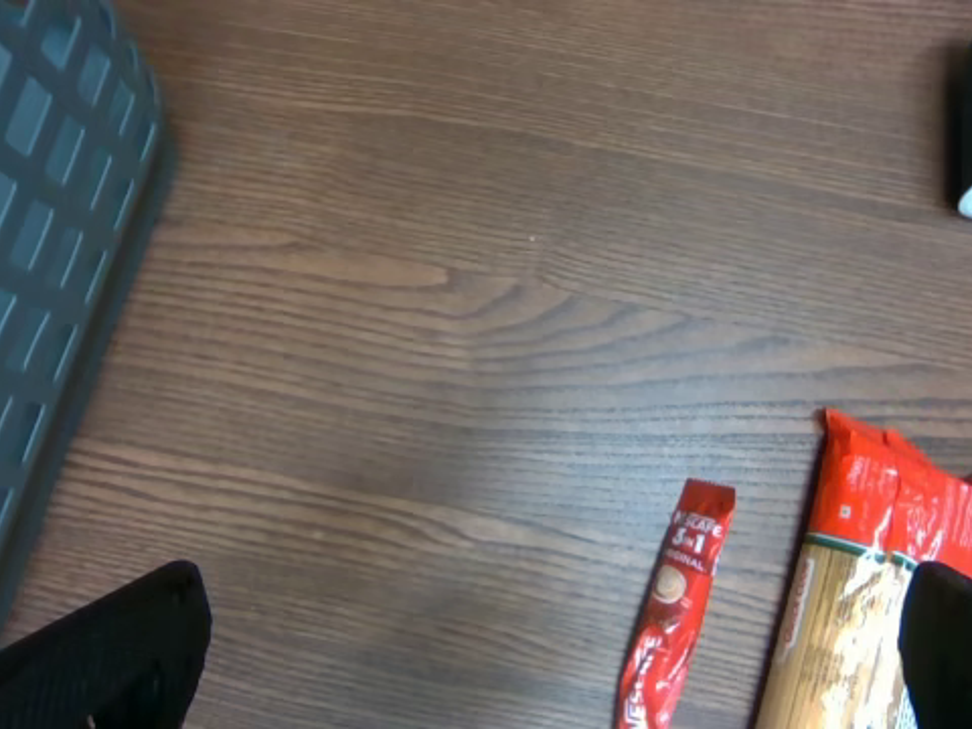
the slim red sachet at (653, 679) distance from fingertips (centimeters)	24.3
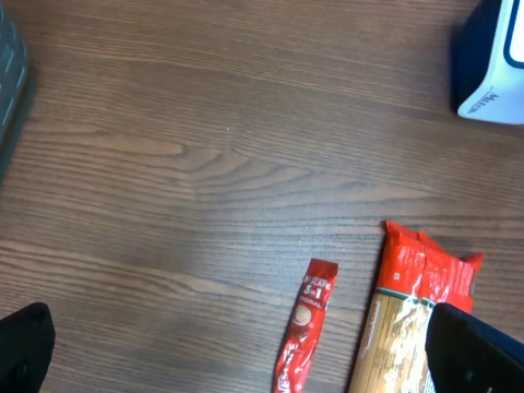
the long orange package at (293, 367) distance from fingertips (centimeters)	24.3
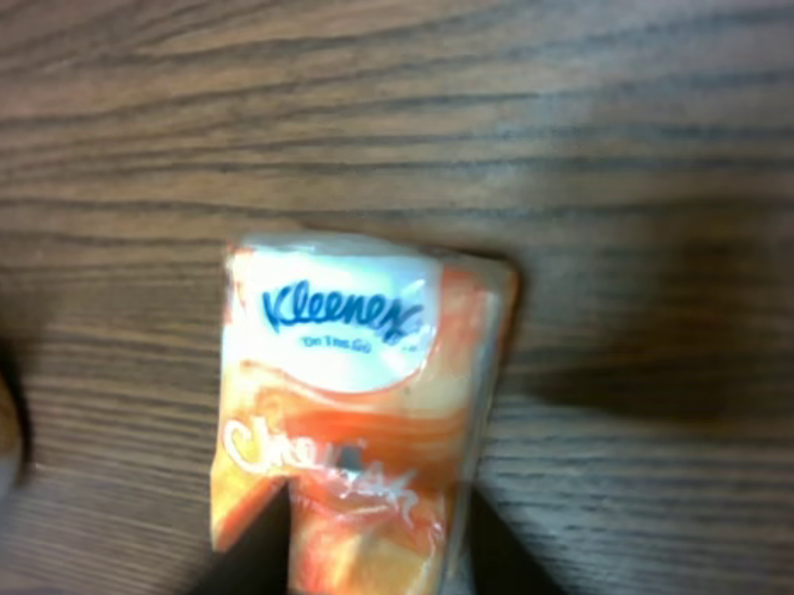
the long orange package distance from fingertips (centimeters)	3.3
